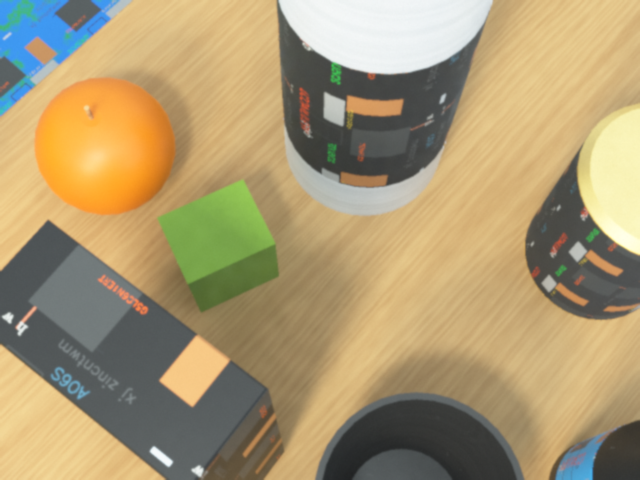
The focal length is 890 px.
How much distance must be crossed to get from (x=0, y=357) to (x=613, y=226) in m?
0.309

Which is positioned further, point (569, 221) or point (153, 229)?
point (153, 229)

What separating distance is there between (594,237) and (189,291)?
21.0 centimetres

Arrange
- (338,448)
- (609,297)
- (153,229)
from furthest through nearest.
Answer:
(153,229)
(609,297)
(338,448)

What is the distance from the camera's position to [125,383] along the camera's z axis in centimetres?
27.2

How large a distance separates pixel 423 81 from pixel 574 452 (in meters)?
0.191

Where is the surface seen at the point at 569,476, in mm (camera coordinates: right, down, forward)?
(114, 108, 408)

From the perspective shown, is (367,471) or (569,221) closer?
(569,221)

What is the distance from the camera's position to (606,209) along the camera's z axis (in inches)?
14.75

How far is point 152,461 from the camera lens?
0.264 m

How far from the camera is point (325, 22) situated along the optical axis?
0.324m

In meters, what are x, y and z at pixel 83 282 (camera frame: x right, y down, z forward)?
(-0.075, 0.013, 0.282)

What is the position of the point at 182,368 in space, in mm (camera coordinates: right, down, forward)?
(-42, 39, 273)

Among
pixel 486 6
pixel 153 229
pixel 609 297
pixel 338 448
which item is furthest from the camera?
pixel 153 229

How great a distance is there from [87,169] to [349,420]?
0.177 meters

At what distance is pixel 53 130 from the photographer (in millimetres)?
438

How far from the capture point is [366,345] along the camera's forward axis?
1.530 feet

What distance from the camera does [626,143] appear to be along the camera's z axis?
15.15 inches

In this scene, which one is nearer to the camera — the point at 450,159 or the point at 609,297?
the point at 609,297

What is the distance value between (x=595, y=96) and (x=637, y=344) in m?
0.146

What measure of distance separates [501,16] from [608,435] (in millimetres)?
266

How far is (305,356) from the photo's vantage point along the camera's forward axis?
1.523ft

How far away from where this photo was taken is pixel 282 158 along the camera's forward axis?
501 millimetres
